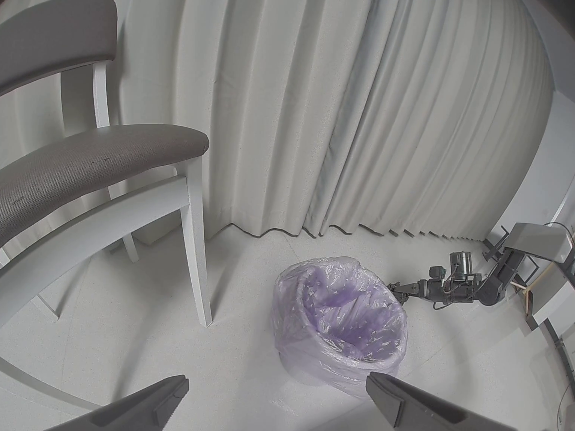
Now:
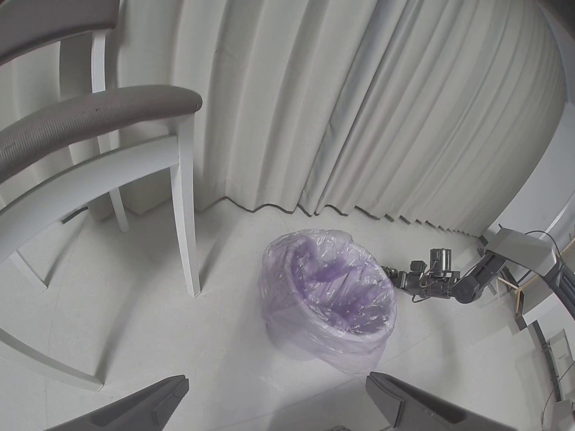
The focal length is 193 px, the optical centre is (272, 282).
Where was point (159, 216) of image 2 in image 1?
[168, 245]
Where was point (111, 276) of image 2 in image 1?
[123, 306]
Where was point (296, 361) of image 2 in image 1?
[310, 386]
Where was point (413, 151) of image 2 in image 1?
[412, 166]
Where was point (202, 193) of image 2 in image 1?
[209, 223]
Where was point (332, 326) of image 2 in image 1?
[346, 357]
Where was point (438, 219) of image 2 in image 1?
[441, 228]
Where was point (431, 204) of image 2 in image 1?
[433, 214]
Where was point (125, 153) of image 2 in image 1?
[136, 198]
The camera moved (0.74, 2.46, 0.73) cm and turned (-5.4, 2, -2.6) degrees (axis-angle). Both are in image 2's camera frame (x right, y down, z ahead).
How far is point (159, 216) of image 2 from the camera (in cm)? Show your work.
In image 1: (168, 245)
Lens distortion: too large to triangulate
Depth ~ 63.1 cm
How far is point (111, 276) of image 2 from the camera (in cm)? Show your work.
In image 1: (123, 306)
Lens distortion: too large to triangulate
Depth ~ 45.7 cm
